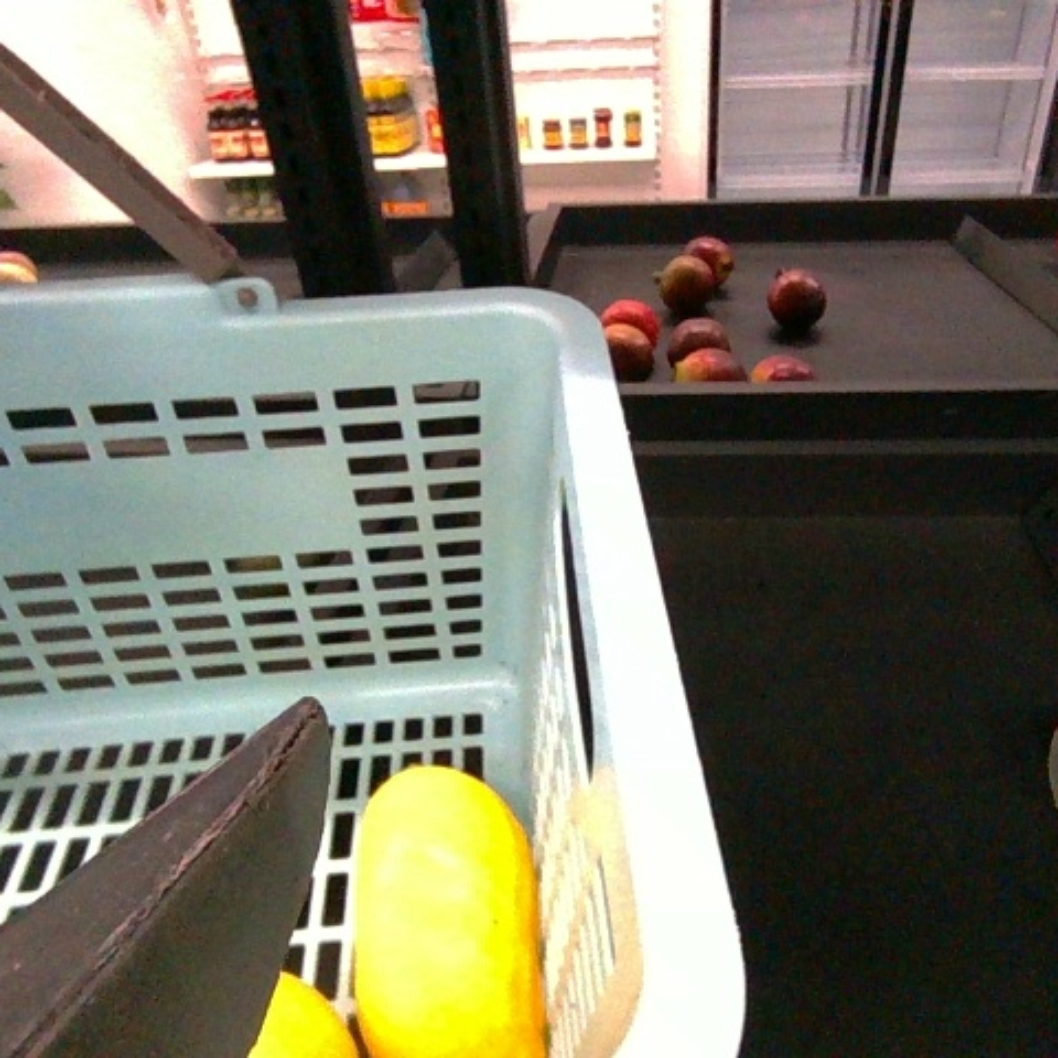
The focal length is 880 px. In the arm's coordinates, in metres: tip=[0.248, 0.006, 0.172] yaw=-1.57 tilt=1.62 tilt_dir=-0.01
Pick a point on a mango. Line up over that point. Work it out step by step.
Mango: pixel (448, 913)
Spot straight below the gripper: (684, 993)
Error right in the image ≈ -0.063 m
Error up in the image ≈ 0.103 m
Image right, in the arm's axes = (cos(yaw), sin(yaw)) = (cos(-1.57), sin(-1.57)) = (0.001, -1.000)
Image up, in the arm's axes = (-sin(yaw), cos(yaw)) = (1.000, 0.001)
Move = error right × image right + error up × image up = -0.063 × (0.001, -1.000) + 0.103 × (1.000, 0.001) = (0.103, 0.063) m
Target = tip + move = (0.248, 0.006) + (0.103, 0.063) = (0.351, 0.069) m
Distance to move = √(0.103² + 0.063²) = 0.121 m
Lined up to begin with (within 0.02 m)? 0.121 ≥ 0.02, so no
